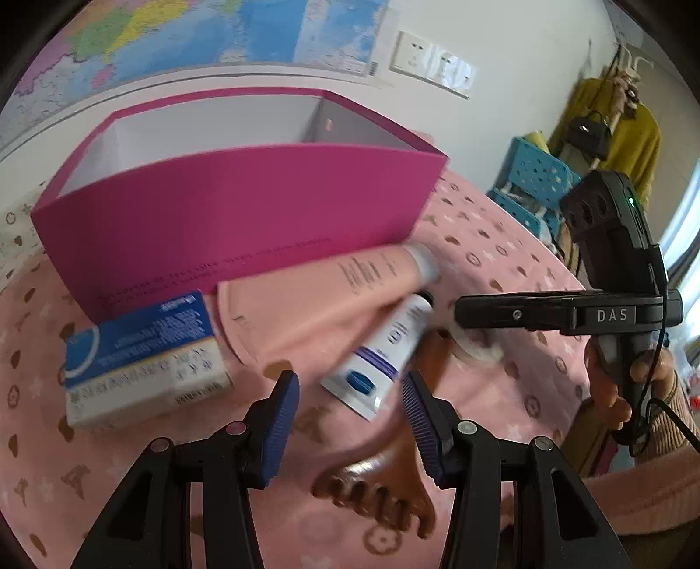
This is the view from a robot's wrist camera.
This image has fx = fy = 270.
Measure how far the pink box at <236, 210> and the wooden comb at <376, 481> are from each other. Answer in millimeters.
Roughly 167 mm in a straight line.

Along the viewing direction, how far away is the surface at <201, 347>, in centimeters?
Roughly 12.7 cm.

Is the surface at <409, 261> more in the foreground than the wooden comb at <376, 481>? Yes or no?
no

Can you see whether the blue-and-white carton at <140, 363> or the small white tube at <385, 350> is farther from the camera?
It would be the small white tube.

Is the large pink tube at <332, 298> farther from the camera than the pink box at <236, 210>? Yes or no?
yes

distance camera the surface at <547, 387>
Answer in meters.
0.192 m.

